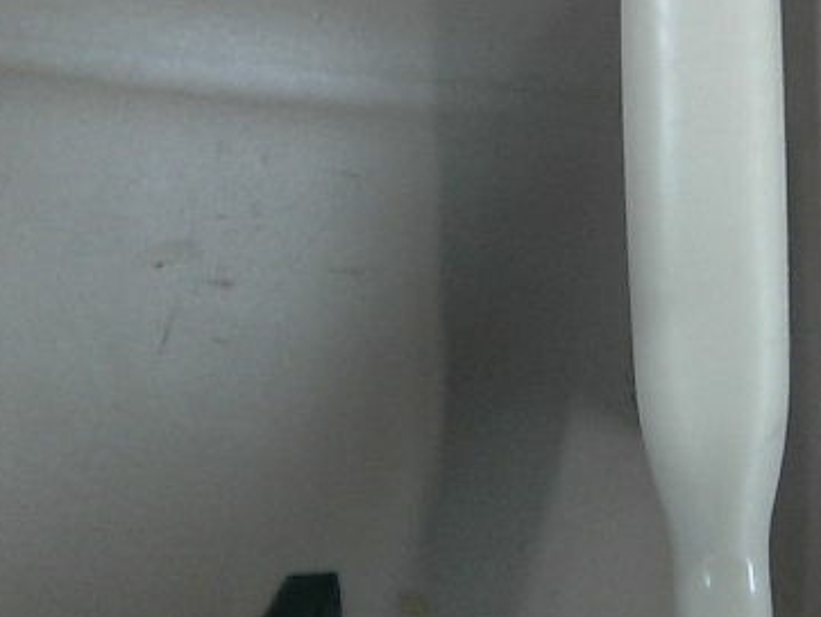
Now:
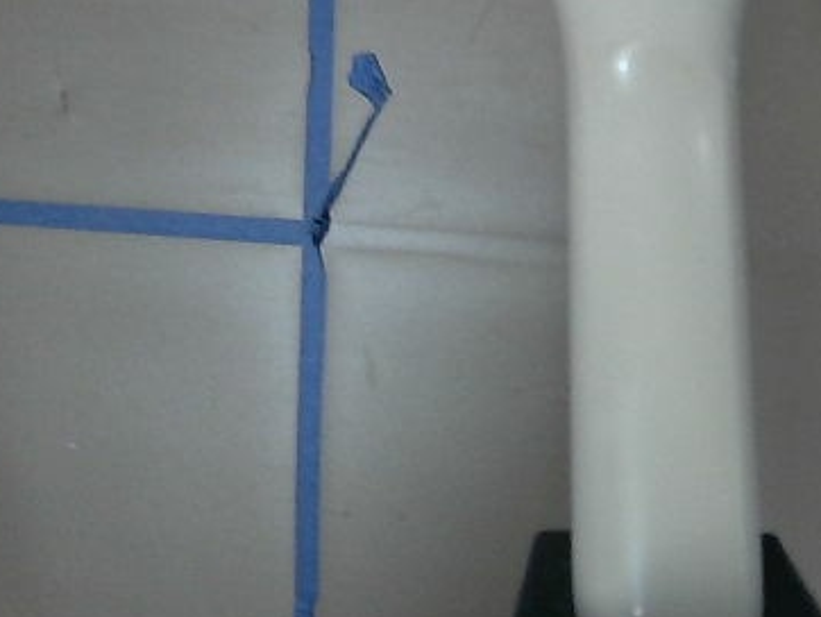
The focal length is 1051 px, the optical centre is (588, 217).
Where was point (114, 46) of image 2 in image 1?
out of view
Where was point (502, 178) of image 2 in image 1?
out of view
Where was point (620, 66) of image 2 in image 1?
moved
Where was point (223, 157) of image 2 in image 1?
out of view
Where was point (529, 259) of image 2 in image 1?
[181, 87]
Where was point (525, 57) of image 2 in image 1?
out of view
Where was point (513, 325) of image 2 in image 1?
[156, 177]
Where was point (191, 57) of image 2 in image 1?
out of view
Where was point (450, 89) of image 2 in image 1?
out of view
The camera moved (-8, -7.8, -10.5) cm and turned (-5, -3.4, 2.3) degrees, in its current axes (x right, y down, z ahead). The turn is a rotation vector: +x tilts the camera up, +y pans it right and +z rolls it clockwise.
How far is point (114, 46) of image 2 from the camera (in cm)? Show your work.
Same point in image 1: out of view, so can't triangulate
Estimated depth: about 41.8 cm
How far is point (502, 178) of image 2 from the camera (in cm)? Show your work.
Same point in image 1: out of view, so can't triangulate
Estimated depth: about 41.4 cm
